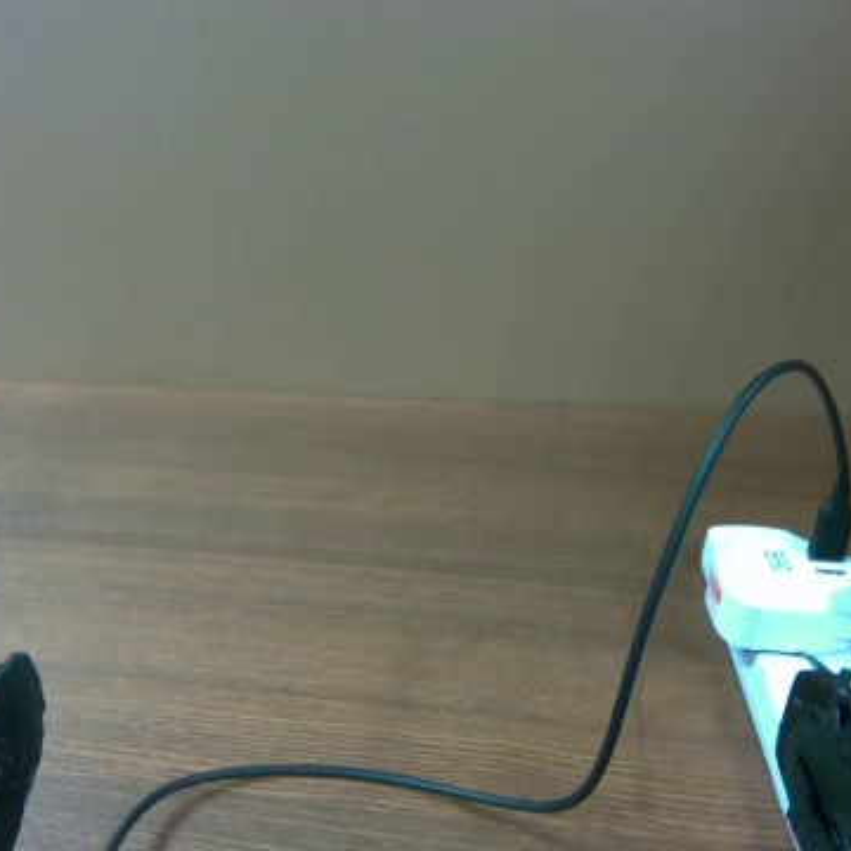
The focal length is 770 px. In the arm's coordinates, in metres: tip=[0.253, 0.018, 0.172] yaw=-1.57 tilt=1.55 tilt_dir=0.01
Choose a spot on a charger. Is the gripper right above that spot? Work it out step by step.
Charger: pixel (795, 596)
Spot straight below the gripper: below the image
Error right in the image ≈ 0.160 m
Error up in the image ≈ 0.191 m
Image right, in the arm's axes = (cos(yaw), sin(yaw)) = (cos(-1.57), sin(-1.57)) = (0.001, -1.000)
Image up, in the arm's axes = (-sin(yaw), cos(yaw)) = (1.000, 0.001)
Move = error right · image right + error up · image up = 0.160 · (0.001, -1.000) + 0.191 · (1.000, 0.001) = (0.191, -0.160) m
New position = tip + move = (0.253, 0.018) + (0.191, -0.160) = (0.444, -0.142) m
Distance to move = √(0.191² + (-0.160)²) = 0.249 m
Lined up (within 0.02 m)? 0.249 ≥ 0.02, so no
